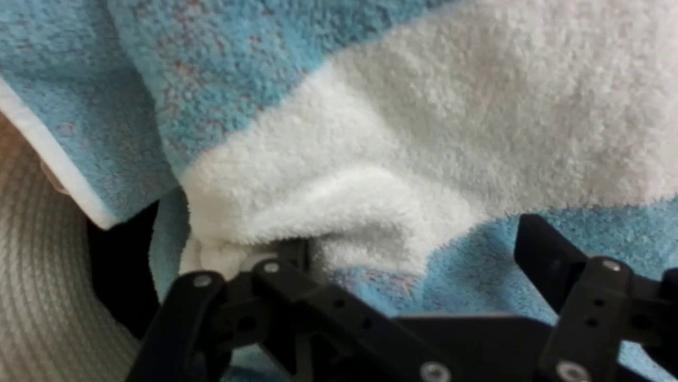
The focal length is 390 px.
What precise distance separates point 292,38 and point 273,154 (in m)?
0.034

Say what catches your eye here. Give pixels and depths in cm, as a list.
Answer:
- towel [450, 116]: 12.7 cm

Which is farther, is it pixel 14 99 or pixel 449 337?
pixel 14 99

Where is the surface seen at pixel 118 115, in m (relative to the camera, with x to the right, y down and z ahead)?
(-0.085, -0.029, 0.148)

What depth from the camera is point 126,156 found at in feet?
0.514

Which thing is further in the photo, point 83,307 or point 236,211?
point 83,307

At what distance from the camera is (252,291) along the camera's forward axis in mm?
112

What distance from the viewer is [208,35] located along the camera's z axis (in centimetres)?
10.4

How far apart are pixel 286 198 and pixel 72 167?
0.288 ft

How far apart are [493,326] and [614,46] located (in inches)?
3.56

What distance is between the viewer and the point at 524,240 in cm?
15.4

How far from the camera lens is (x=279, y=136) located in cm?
11.8

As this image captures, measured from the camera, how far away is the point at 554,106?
0.124m

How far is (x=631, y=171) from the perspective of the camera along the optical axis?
0.444 feet

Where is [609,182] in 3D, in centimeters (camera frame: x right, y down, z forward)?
(9.6, -0.3, 14.0)

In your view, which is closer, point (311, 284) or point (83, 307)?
point (311, 284)

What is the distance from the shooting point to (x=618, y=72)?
11.9 centimetres

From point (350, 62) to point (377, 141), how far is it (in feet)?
0.089
